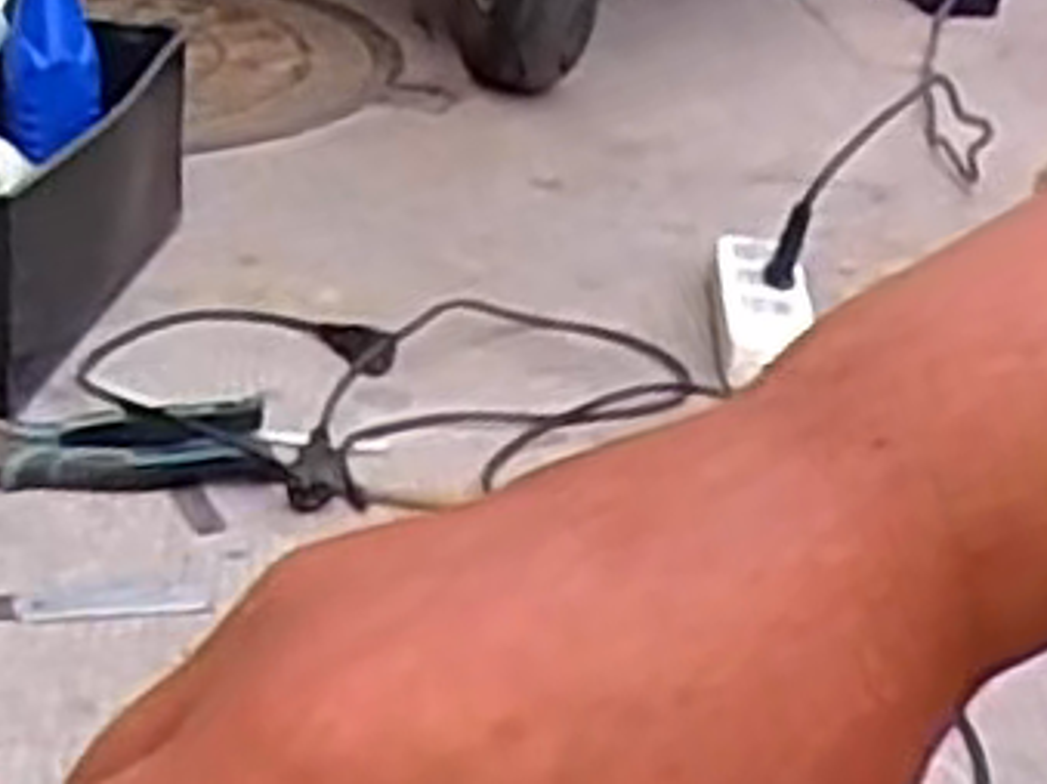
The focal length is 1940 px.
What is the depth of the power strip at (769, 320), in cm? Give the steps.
Endpoints: (735, 234), (741, 385)
True size ≈ 9.1 cm
Size in the image = √((741 − 735)² + (385 − 234)²) = 151 px
Distance = focal length × true size / size in the image = 1940 × 9.1 / 151 = 116.9 cm
